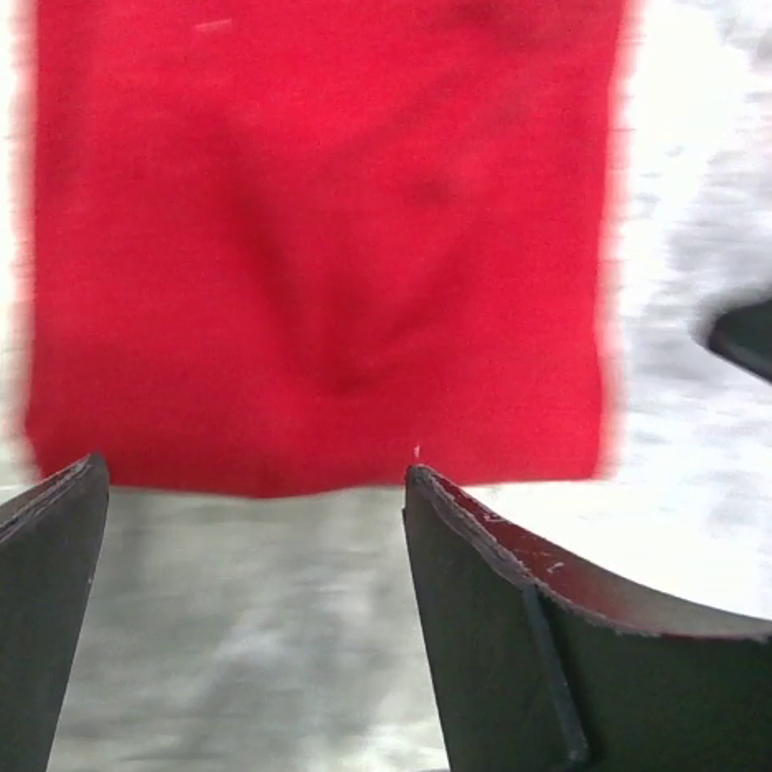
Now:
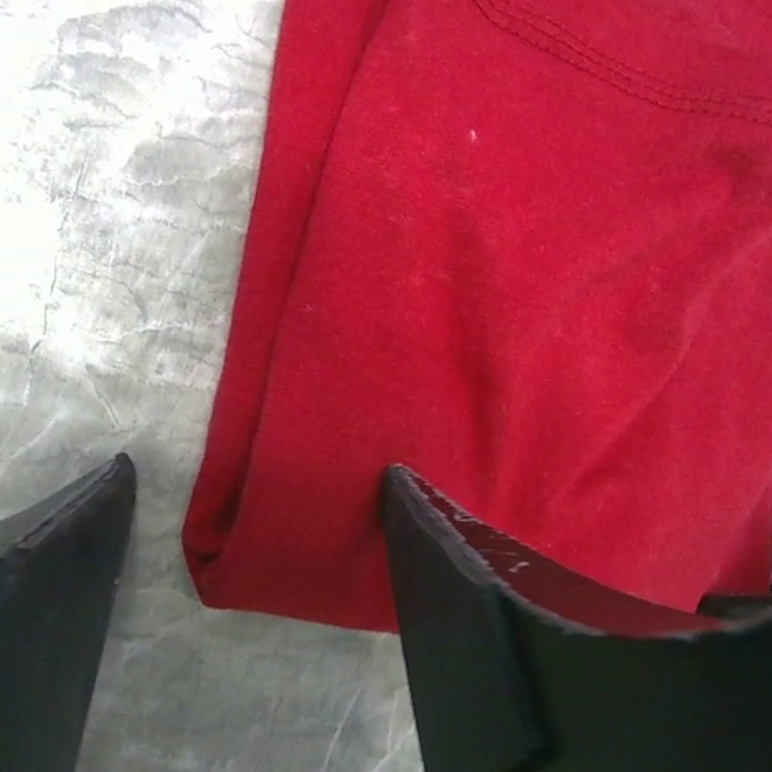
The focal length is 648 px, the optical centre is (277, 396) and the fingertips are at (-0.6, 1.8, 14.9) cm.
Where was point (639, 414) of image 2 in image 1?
[437, 265]
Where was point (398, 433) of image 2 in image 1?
[196, 310]
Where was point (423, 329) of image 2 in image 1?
[199, 214]
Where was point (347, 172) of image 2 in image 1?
[99, 79]
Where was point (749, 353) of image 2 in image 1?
[551, 190]
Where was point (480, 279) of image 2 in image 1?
[246, 161]
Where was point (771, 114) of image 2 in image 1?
out of view
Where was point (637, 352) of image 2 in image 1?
[420, 206]
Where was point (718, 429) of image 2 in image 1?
[529, 267]
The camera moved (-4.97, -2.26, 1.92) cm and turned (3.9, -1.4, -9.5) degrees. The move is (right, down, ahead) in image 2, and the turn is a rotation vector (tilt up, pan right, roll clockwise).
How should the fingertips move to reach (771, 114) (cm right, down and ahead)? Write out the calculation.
Match in image 1: out of view, so can't triangulate
Depth by eye ≈ 21.0 cm
Right of the camera ≈ 16.2 cm
Down from the camera ≈ -9.3 cm
Offset = (right, down, depth) - fingertips = (16.2, -9.3, 21.0) - (-0.6, 1.8, 14.9) = (16.8, -11.1, 6.1) cm
Would the fingertips close on that exact spot? no
